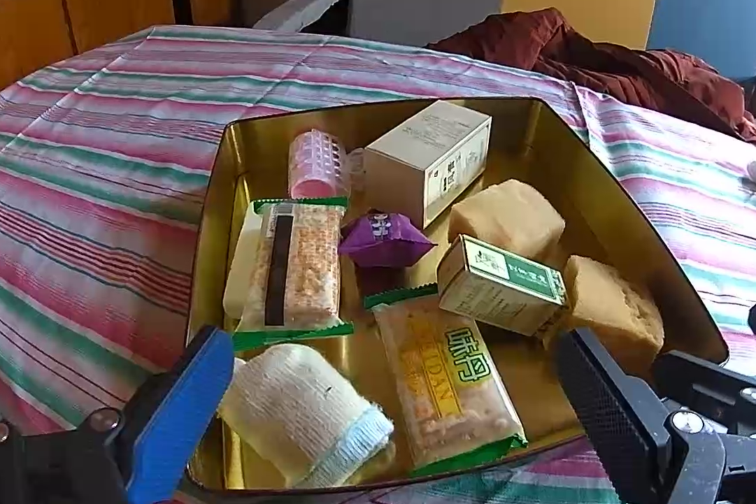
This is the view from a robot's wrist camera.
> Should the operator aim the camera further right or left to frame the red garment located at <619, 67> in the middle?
right
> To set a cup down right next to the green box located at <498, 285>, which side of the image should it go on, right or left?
right
